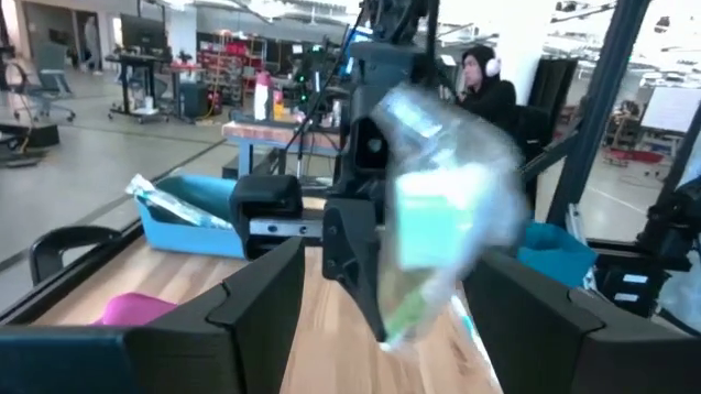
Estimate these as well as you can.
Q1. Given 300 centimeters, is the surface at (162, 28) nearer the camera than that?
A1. Nope

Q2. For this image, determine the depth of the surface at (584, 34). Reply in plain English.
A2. Close to 424.2 centimeters.

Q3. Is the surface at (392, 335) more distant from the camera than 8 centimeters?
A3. Yep

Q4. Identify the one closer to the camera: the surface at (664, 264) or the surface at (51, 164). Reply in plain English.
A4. Going with the surface at (664, 264).

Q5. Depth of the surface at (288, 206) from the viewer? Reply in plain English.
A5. Maybe 22.5 centimeters.

